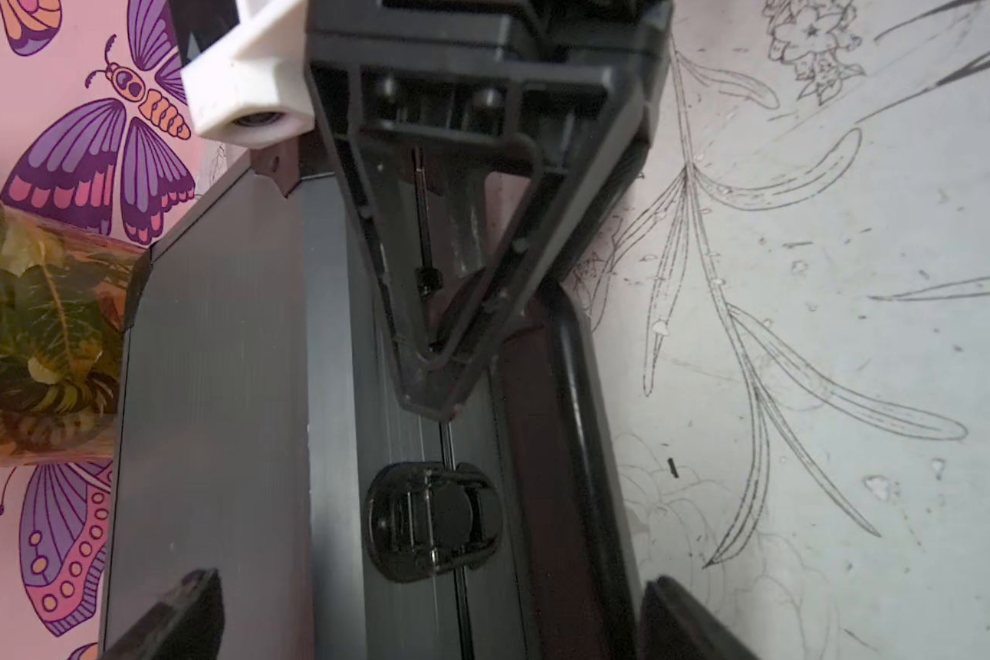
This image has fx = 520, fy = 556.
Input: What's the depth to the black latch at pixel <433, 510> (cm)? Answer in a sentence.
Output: The camera depth at the black latch at pixel <433, 510> is 15.8 centimetres.
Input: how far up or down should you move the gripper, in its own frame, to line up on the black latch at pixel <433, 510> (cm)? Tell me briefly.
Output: It's 3.4 centimetres down in the gripper's frame.
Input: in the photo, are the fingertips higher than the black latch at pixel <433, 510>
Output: No.
